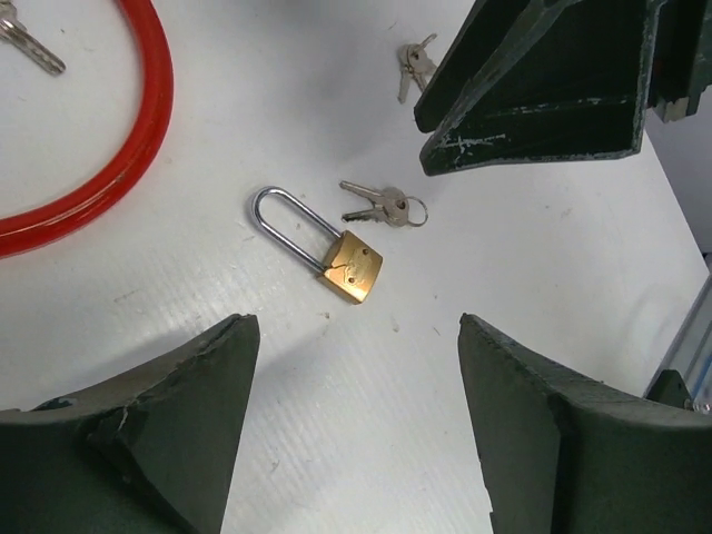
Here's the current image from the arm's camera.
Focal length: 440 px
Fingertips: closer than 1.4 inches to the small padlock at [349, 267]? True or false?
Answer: False.
